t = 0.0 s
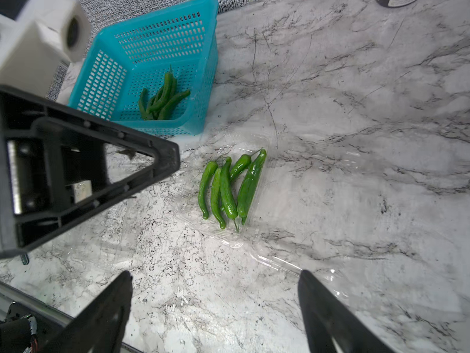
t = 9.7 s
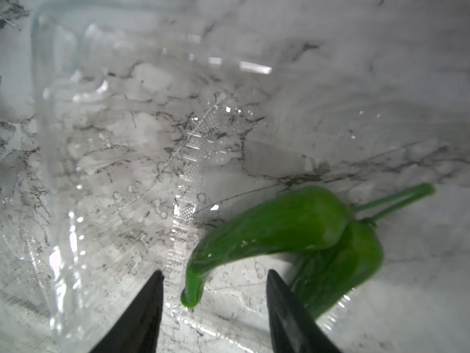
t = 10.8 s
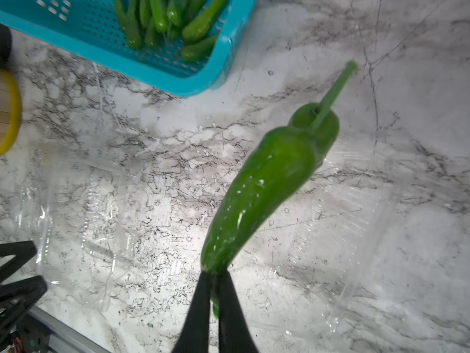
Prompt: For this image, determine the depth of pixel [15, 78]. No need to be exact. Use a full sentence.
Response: The estimated depth of pixel [15, 78] from the camera is 0.33 m.

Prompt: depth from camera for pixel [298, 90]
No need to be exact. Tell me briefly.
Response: Pixel [298, 90] has a depth from the camera of 0.24 m.

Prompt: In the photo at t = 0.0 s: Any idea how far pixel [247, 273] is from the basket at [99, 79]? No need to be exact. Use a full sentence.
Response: A string stretched from pixel [247, 273] to the basket at [99, 79] would measure 0.53 m.

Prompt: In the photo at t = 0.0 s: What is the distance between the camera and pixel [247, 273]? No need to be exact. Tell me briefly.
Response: In camera coordinates, pixel [247, 273] has a depth of 0.32 m.

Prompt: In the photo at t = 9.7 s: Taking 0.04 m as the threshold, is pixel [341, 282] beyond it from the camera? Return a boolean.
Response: True

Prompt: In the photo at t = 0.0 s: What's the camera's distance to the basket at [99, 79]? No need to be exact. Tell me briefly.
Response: The depth of the basket at [99, 79] is 0.45 m.

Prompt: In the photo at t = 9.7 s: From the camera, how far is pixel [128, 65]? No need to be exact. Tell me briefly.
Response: Pixel [128, 65] lies at roughly 0.09 m from the camera.

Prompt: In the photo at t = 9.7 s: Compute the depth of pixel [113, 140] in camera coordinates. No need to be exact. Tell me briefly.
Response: The depth of pixel [113, 140] is 0.11 m.

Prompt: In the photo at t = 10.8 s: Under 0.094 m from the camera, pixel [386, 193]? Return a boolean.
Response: False

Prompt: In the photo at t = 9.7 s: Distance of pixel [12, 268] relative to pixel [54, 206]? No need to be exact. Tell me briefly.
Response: Pixel [54, 206] and pixel [12, 268] are 0.11 m apart.

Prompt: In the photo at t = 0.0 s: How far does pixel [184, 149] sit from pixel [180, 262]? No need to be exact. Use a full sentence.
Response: A straight line from pixel [180, 262] to pixel [184, 149] would be 0.21 m long.

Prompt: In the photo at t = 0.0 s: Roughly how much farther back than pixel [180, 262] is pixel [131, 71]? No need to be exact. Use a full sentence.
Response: From the viewpoint, pixel [131, 71] is farther than pixel [180, 262] by approximately 0.17 m.

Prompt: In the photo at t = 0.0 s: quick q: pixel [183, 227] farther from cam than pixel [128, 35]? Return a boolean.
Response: False

